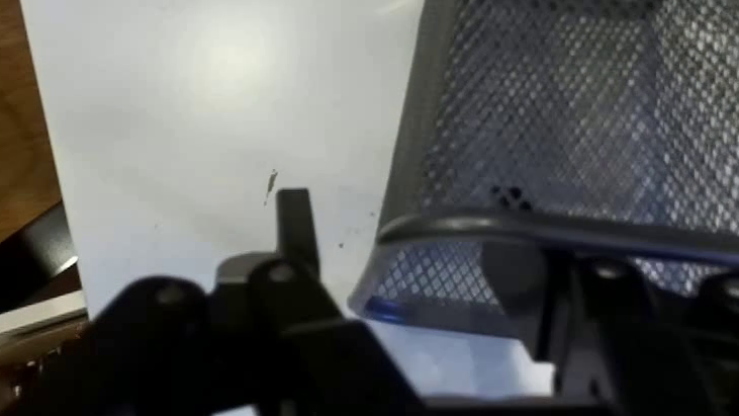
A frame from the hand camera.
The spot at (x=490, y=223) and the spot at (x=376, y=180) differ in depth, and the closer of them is the spot at (x=490, y=223).
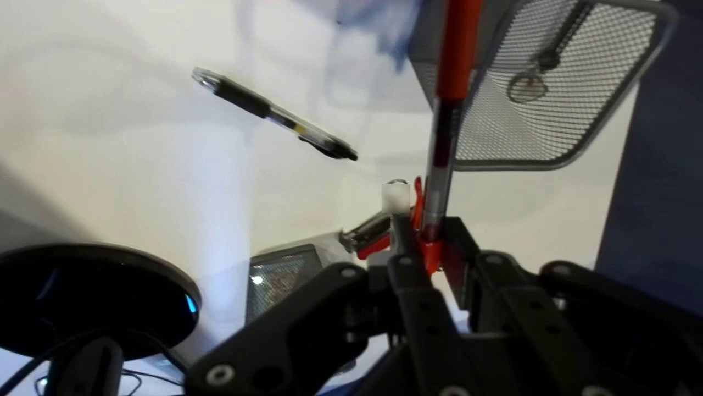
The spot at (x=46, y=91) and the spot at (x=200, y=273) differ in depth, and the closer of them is the spot at (x=46, y=91).
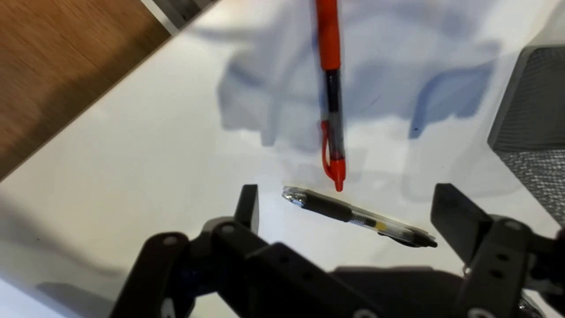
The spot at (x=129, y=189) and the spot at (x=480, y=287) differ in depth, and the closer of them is the spot at (x=480, y=287).
